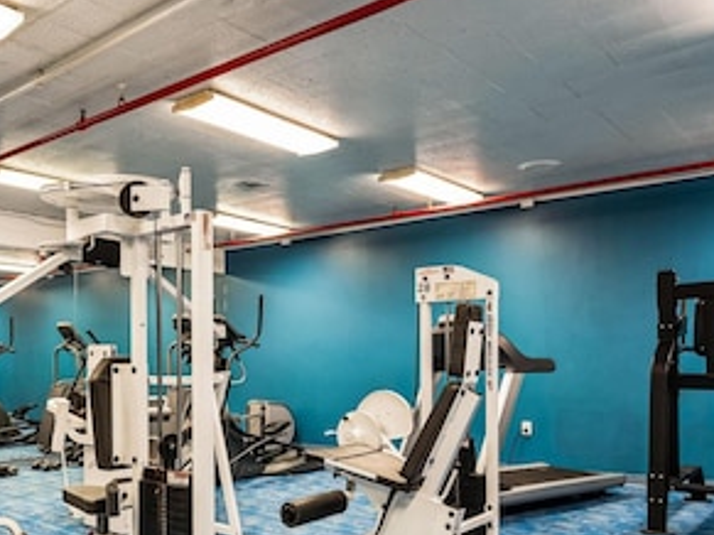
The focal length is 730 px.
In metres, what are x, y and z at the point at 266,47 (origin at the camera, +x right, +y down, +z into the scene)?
(-0.51, -1.15, 4.06)

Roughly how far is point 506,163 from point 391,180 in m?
1.05

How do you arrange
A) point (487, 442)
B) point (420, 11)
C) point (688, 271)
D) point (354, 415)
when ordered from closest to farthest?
point (420, 11) < point (487, 442) < point (354, 415) < point (688, 271)

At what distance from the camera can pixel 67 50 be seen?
417cm

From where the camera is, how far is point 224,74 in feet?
14.6

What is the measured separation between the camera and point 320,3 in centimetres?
380

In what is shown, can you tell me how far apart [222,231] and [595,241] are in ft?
15.7

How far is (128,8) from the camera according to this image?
3749mm

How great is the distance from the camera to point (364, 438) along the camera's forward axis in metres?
5.76

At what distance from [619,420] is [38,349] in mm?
8431

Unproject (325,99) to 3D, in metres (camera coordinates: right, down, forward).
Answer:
(-0.24, -1.08, 5.03)

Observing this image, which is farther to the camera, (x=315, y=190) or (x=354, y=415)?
(x=315, y=190)

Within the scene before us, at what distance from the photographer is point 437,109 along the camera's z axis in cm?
533

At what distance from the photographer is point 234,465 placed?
276 inches

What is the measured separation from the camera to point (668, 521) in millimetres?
5551

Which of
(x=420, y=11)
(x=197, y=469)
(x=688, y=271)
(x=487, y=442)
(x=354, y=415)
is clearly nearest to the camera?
(x=197, y=469)

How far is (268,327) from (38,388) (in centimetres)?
407

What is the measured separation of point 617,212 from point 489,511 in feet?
13.5

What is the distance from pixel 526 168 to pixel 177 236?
430 cm

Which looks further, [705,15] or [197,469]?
[705,15]

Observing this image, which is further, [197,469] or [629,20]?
[629,20]

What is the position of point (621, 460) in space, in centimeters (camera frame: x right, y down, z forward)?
(255, 192, 728)

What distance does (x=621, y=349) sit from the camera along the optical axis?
24.1 feet
